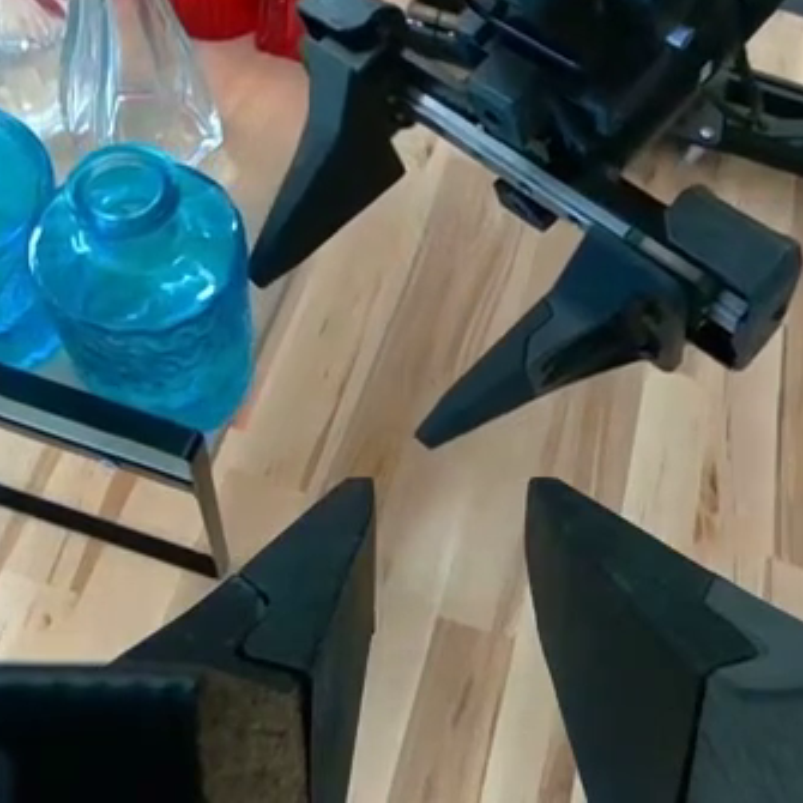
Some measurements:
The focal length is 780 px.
Q1. Set the gripper width for the blue vase located at (137, 243): how wide is it? Give it in inches. Digits only.
A1. 2.2

Q2. what is distance of the blue vase located at (137, 243) to the camera
Give it in inches. Digits only.
A2. 8.2

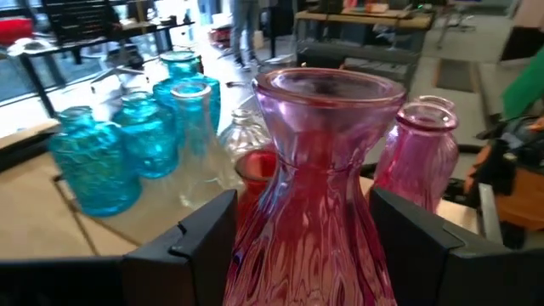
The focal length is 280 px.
Q3. what is distance of the blue vase located at (87, 149) to the camera
Give it in inches. Digits only.
A3. 9.9

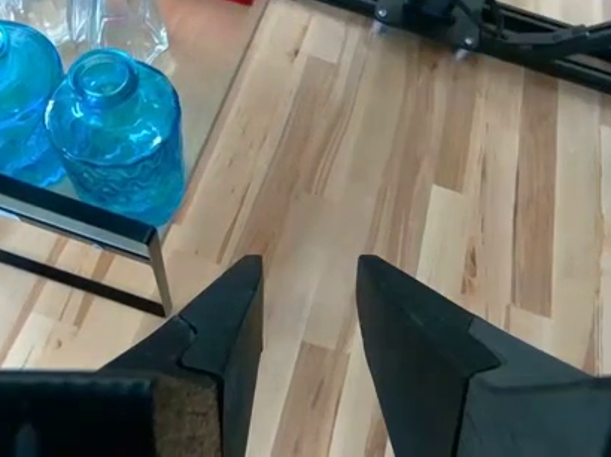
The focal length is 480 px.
Q4. what is distance of the blue vase located at (112, 116) to the camera
Give it in inches. Digits only.
A4. 8.2

